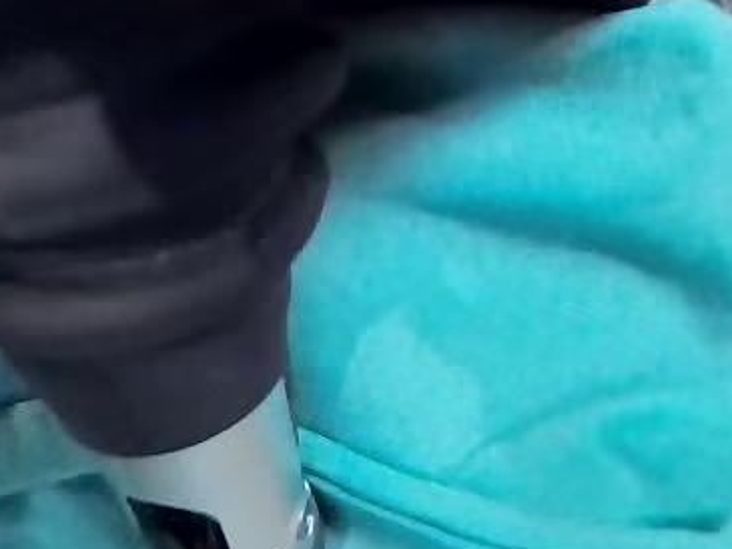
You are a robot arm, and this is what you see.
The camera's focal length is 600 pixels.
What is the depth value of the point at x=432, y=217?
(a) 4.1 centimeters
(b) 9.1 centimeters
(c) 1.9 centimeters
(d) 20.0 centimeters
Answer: b
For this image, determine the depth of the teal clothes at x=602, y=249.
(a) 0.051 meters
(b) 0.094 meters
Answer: b
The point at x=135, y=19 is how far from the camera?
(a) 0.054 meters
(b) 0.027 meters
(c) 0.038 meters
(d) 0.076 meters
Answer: a
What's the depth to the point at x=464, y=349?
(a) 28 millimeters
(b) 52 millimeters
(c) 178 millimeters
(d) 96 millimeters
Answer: d
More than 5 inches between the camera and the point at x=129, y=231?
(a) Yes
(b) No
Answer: b
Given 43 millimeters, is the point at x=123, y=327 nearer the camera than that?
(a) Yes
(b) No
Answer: b
